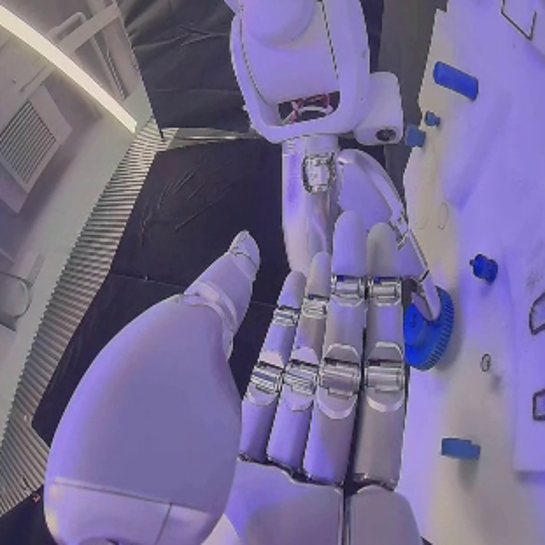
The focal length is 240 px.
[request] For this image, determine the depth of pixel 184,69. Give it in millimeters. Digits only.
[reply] 1047
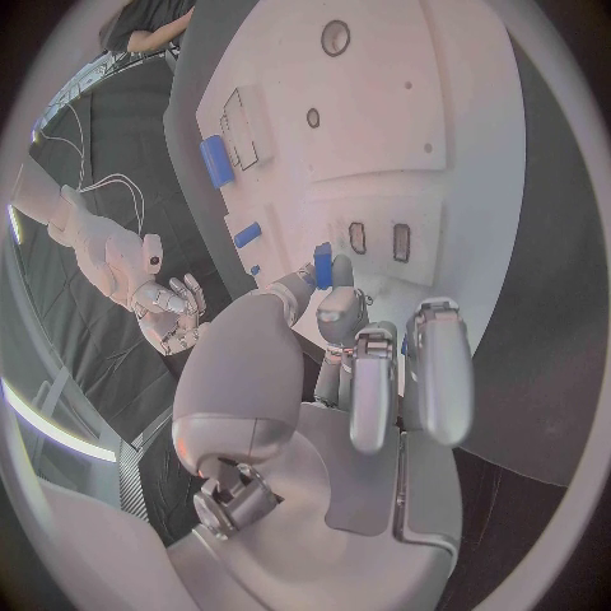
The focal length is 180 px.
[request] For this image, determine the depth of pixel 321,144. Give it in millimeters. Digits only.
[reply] 109
